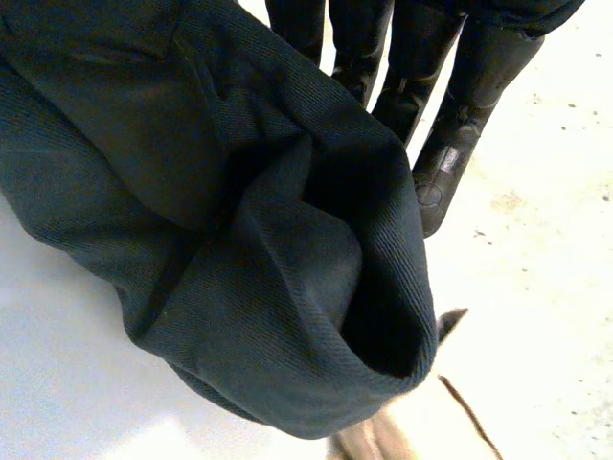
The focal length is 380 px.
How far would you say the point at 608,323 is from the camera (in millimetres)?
463

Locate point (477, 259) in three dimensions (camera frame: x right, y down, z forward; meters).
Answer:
(0.241, 0.045, 0.521)

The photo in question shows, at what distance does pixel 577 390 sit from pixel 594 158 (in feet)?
0.97

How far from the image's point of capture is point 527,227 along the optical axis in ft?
1.62

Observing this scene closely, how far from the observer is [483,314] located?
0.52m

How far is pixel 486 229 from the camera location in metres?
0.51

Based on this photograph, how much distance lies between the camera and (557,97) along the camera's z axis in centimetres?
46.7

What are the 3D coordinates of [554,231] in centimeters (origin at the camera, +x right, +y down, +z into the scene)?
(32.2, 0.6, 48.0)

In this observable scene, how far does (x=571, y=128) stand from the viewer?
1.522 ft

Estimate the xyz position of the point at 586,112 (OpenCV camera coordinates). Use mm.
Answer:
(346, -140, 456)

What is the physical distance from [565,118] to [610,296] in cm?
22.7

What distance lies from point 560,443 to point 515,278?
0.23 m

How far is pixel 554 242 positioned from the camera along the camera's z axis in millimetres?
481

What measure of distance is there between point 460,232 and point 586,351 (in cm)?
21.3

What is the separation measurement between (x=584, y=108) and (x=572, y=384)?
1.150 ft

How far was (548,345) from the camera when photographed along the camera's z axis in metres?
0.49

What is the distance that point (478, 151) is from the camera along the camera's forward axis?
50.9 cm

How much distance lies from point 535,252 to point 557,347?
12.7cm
